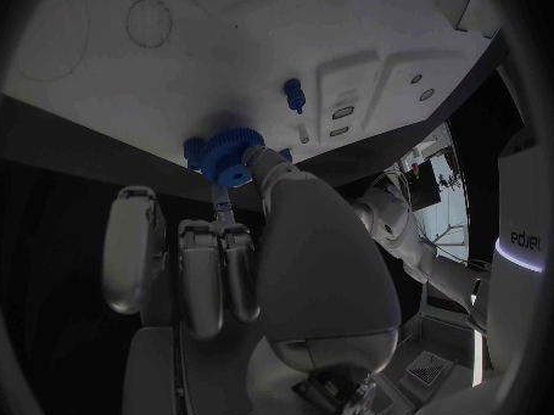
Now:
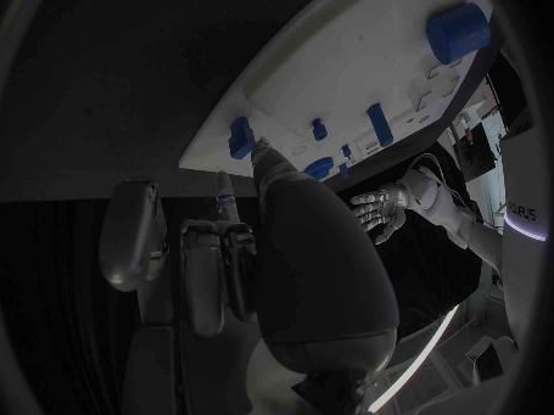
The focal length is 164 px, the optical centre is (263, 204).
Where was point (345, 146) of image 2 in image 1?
[292, 82]
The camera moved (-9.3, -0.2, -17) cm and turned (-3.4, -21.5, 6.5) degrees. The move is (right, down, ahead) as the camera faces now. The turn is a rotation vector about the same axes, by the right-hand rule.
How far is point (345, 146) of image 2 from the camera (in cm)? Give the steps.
Same point in image 1: (292, 82)
Lens distortion: too large to triangulate
Depth by eye ~ 26.1 cm
